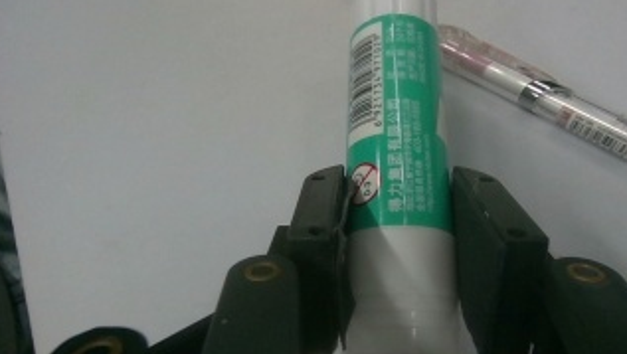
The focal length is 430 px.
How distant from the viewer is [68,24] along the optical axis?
22.8 cm

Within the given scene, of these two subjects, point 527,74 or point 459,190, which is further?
point 527,74

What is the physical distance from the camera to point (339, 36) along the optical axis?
0.18 metres

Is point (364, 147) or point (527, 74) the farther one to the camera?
point (527, 74)

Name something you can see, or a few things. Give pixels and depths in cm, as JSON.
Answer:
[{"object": "green-and-white glue stick", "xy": [396, 157], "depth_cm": 9.6}, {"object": "pale barrel", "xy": [590, 131], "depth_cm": 12.7}]

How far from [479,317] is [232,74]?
0.472 feet

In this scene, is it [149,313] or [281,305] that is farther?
[149,313]

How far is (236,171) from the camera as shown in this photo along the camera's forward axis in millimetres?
164

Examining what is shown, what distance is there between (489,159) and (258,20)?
0.12 meters

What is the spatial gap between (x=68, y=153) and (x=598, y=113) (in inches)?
7.92

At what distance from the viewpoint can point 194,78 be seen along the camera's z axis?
190 mm

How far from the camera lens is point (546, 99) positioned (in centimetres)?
13.4

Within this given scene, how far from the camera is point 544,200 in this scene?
0.13 m

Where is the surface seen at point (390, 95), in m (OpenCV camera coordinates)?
(0.019, -0.020, 0.105)

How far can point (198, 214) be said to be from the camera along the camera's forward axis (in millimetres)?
160

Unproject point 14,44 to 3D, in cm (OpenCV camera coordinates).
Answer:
(-14.9, -6.7, 23.1)

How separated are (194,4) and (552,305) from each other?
0.661 ft

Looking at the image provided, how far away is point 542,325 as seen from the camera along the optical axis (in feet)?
0.22
